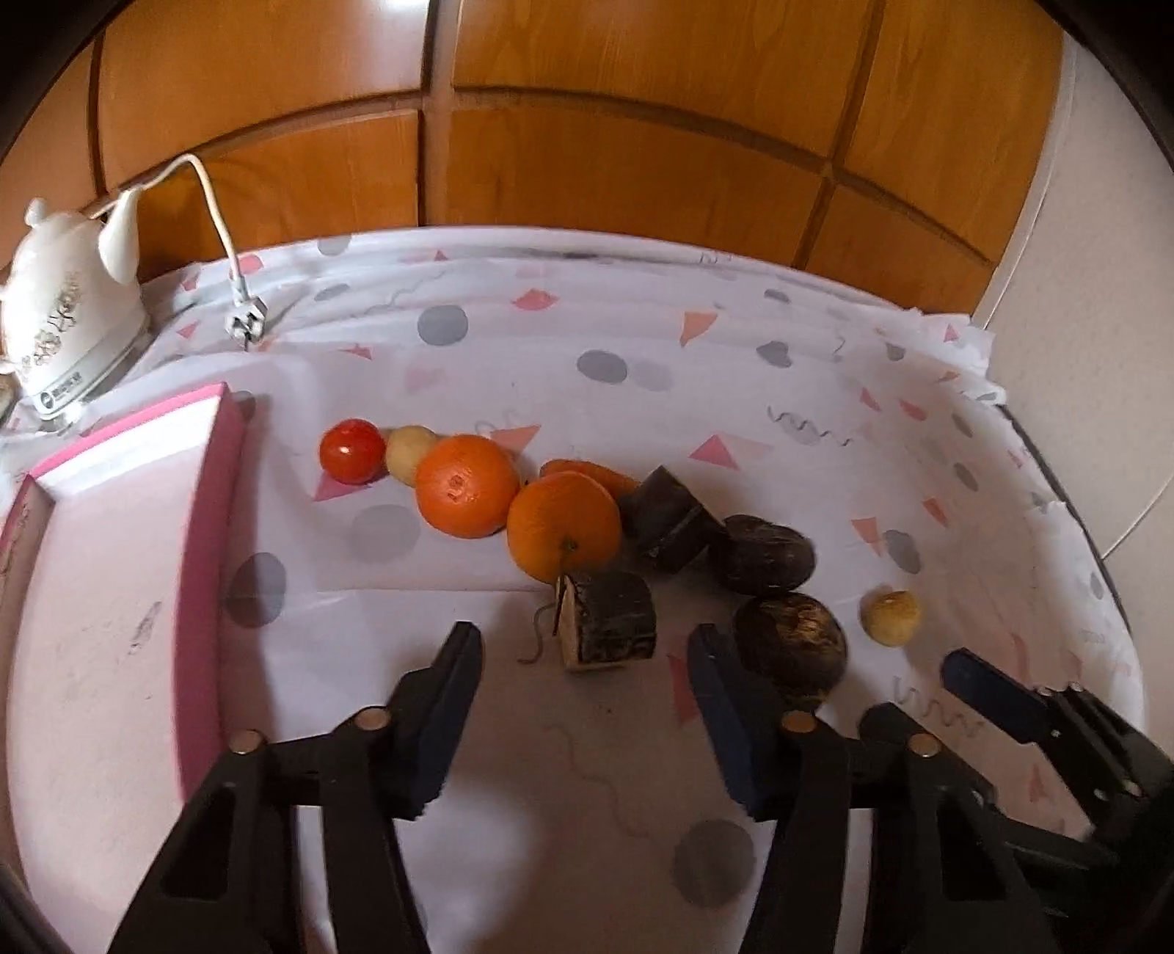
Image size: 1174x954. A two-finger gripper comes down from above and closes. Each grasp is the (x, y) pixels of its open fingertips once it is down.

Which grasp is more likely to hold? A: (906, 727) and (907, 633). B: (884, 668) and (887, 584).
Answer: B

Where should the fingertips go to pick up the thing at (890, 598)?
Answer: [[859, 581], [910, 666]]

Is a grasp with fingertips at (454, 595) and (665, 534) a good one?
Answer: No

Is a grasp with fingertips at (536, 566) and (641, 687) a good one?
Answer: No

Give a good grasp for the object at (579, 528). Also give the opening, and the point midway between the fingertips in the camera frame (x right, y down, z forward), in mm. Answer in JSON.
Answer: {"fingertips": [[489, 658], [668, 583]], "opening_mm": 70, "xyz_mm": [1, 36, 148]}

